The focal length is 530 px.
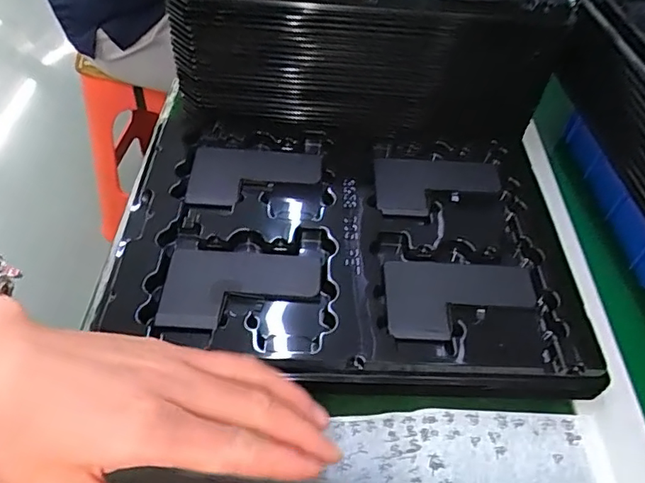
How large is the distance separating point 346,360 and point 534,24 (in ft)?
0.914

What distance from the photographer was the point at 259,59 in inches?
16.15

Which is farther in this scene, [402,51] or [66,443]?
[402,51]

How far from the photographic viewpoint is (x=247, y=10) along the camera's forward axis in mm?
381

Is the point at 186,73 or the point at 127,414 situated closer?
the point at 127,414

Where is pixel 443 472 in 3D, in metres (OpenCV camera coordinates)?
(0.065, 0.124, 0.286)

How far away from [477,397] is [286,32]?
0.283 m

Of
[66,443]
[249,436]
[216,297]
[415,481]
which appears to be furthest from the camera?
[216,297]

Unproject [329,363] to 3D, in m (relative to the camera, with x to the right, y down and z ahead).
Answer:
(0.004, 0.068, 0.297)

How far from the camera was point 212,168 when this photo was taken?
0.405 meters

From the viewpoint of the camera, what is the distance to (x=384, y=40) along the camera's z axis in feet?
1.312

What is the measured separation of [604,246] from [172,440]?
1.522 feet

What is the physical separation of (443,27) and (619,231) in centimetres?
20.9

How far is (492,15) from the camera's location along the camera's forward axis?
14.95 inches

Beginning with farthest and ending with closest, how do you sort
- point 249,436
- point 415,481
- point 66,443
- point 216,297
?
point 216,297 > point 415,481 > point 249,436 > point 66,443

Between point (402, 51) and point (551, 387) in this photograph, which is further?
point (402, 51)

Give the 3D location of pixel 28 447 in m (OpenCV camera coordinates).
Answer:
(-0.109, 0.076, 0.198)

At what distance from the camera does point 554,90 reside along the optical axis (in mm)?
425

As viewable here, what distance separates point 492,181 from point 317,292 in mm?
173

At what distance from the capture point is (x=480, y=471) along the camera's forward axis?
0.287m

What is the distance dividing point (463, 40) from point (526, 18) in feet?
0.148

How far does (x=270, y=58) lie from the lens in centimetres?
40.9

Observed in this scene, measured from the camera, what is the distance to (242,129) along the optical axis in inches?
16.41
